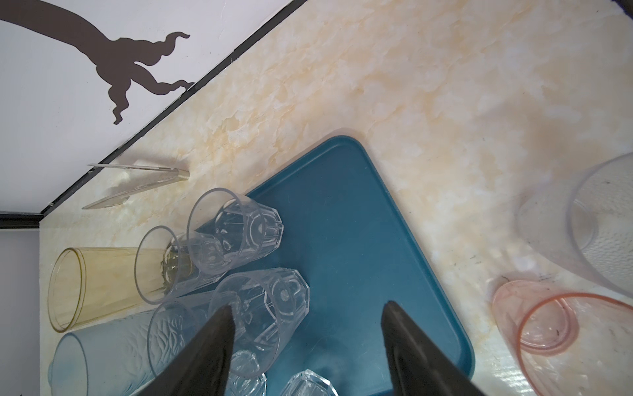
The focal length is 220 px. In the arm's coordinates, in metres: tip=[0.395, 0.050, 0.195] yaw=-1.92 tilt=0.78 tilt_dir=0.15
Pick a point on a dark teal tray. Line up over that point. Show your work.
Dark teal tray: pixel (350, 246)
Going straight down, the gripper lands at: (370, 264)
Gap right in the picture ≈ -0.023 m
Gap up in the picture ≈ 0.018 m
Picture right, in the arm's axes = (cos(yaw), sin(yaw)) = (cos(-1.92), sin(-1.92)) = (-0.342, -0.940)
Picture up, in the arm's axes = (-sin(yaw), cos(yaw)) = (0.940, -0.342)
Move = gap right × picture right + gap up × picture up = -0.023 × (-0.342, -0.940) + 0.018 × (0.940, -0.342) = (0.025, 0.015) m
Target = tip + move = (0.395, 0.050) + (0.025, 0.015) = (0.420, 0.065) m
Distance to move = √(0.025² + 0.015²) = 0.029 m
Already lined up (within 0.02 m)? 0.029 ≥ 0.02, so no
